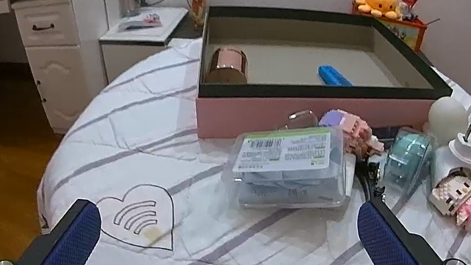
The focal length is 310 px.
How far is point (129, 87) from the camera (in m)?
0.37
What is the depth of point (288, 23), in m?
0.47
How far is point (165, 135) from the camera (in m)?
0.30
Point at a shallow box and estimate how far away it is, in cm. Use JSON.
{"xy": [285, 44], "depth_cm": 47.8}
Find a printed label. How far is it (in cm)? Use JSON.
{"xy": [291, 149], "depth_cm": 22.7}
